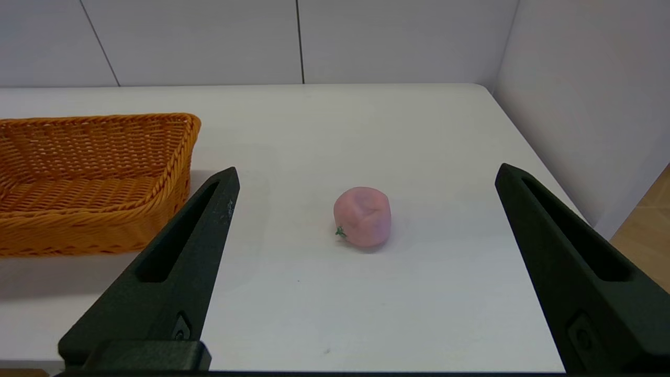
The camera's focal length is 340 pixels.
Q: For the peach at 361,210 and the basket at 96,169, whose distance to the camera is larger?
A: The basket is the farther one.
Q: Do you know how wide the peach at 361,210 is? [centimeters]
A: 6.3cm or so.
